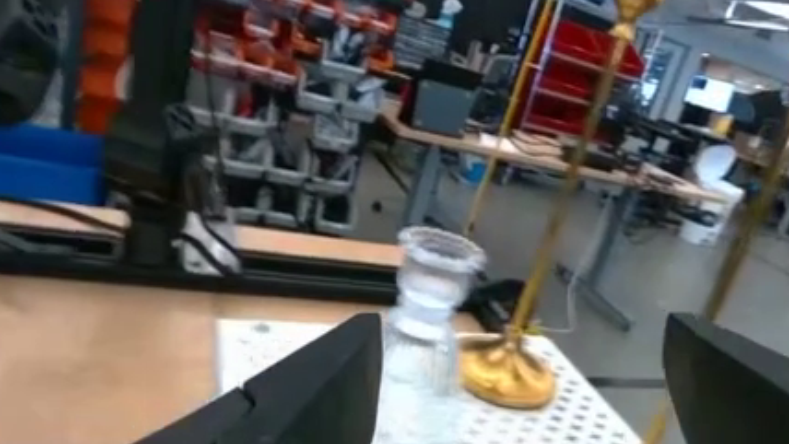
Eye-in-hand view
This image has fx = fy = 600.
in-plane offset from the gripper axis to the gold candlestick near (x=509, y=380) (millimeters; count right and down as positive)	[16, 138]
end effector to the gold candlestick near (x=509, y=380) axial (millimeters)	186
